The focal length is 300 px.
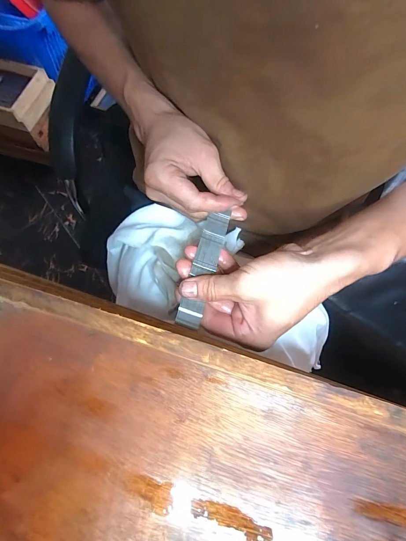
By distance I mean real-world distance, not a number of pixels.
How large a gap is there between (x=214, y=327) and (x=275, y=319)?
0.180 feet

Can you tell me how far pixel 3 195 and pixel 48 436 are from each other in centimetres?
125.5

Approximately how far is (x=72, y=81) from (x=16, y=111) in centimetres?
63.6

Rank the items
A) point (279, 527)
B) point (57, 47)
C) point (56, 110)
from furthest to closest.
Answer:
point (57, 47) → point (56, 110) → point (279, 527)

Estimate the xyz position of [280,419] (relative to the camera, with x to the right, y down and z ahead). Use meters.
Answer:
(0.052, 0.100, 0.203)

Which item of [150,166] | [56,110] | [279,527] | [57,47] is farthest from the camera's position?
[57,47]

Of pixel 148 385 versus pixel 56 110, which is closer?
pixel 148 385

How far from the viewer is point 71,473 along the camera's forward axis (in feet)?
0.621

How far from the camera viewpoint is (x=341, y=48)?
0.207 metres

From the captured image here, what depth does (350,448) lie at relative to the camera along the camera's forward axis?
197 mm

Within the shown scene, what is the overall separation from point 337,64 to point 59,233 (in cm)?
109.8

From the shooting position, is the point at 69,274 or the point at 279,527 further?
the point at 69,274

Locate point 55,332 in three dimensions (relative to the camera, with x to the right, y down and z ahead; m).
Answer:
(-0.107, 0.045, 0.220)

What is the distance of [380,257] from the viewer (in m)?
0.253

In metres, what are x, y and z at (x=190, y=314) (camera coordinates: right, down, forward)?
(-0.011, 0.040, 0.279)

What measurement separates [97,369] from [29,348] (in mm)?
52

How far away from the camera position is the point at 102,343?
21.8cm

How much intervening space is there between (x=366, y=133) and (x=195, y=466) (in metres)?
0.282

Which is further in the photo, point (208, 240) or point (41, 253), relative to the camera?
point (41, 253)

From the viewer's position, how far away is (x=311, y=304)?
245 millimetres

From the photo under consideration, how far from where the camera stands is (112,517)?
0.595 feet

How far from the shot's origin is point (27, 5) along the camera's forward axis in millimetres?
1020

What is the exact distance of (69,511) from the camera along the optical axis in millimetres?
182
